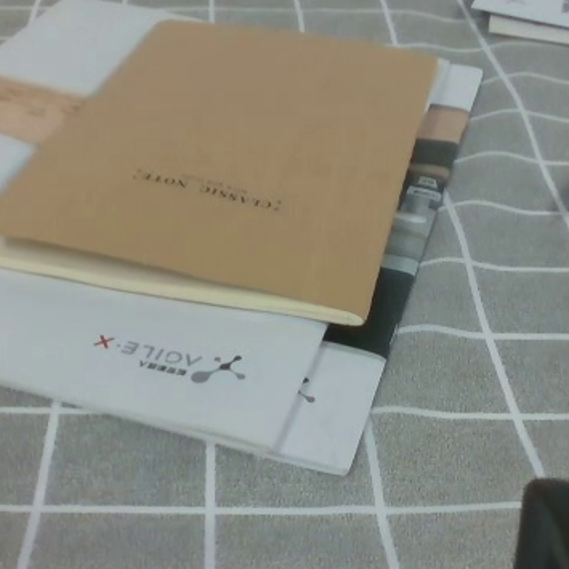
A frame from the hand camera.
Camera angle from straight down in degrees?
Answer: about 53°
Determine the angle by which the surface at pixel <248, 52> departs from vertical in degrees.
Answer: about 88°
